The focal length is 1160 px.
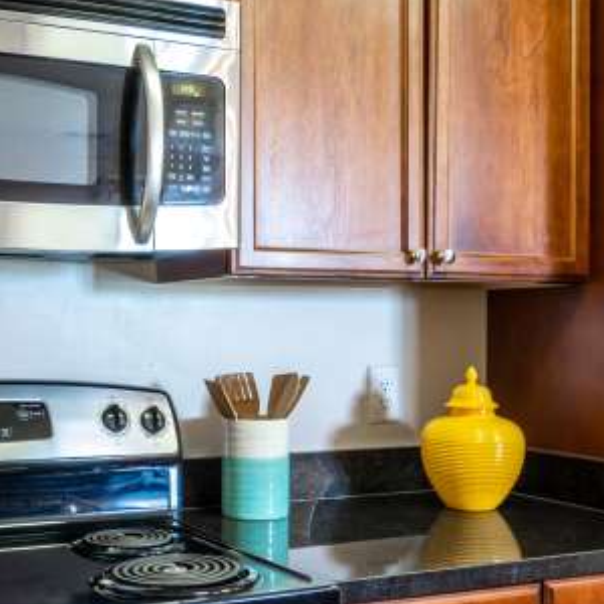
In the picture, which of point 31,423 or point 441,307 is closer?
point 31,423

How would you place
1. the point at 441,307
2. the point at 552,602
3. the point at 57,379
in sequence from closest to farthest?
the point at 552,602
the point at 57,379
the point at 441,307

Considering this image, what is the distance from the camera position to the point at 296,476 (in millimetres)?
2349

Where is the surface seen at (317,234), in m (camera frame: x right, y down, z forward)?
(0.03, -0.12, 2.06)

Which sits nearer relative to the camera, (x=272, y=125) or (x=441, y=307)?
(x=272, y=125)

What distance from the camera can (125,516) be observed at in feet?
6.82

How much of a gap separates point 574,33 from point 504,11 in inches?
6.6

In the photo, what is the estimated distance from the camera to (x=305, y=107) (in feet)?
6.74

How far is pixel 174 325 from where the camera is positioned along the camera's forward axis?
2262 millimetres

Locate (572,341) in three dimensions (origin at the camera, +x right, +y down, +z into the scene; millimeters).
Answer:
(552, 81, 2361)

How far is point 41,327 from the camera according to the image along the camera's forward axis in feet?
7.03

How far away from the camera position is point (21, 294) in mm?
2128

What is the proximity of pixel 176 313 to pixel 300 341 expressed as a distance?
28 cm

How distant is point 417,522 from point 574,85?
908 millimetres

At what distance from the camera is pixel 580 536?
2004mm

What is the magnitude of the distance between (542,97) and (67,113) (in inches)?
37.2

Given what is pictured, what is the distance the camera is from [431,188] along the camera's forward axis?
85.0 inches

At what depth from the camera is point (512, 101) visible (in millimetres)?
2248

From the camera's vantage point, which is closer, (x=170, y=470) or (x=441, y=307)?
(x=170, y=470)

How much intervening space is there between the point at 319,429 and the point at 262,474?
12.2 inches

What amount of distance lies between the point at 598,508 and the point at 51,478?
106 centimetres

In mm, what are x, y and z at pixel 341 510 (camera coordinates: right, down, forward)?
(77, 410, 2256)

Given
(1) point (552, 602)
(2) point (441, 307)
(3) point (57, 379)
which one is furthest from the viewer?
(2) point (441, 307)
